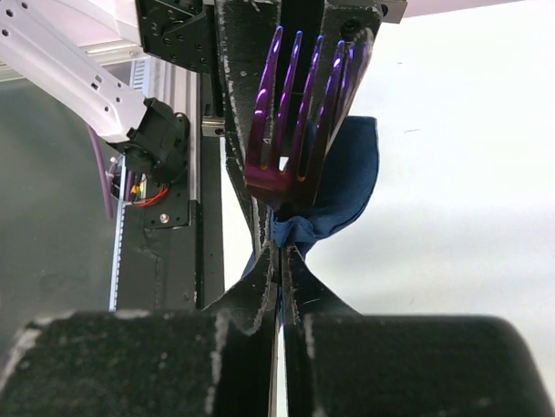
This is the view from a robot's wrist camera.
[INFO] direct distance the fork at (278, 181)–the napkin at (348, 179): 3 cm.
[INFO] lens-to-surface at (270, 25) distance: 13 cm.
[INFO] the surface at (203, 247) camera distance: 54 cm.
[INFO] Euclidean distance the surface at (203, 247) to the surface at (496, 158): 46 cm.
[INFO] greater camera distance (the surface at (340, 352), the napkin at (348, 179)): The napkin at (348, 179).
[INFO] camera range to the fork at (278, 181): 11 cm.
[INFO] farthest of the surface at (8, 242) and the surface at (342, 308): The surface at (8, 242).
